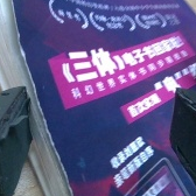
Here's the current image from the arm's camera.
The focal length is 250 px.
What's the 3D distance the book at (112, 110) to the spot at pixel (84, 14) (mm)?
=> approx. 63 mm
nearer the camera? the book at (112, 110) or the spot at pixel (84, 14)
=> the book at (112, 110)
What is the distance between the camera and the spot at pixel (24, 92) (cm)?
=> approx. 9.4 cm
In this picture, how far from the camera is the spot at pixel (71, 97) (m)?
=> approx. 0.118 m
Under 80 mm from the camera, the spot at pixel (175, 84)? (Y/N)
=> N
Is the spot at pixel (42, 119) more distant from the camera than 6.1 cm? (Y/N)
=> Y
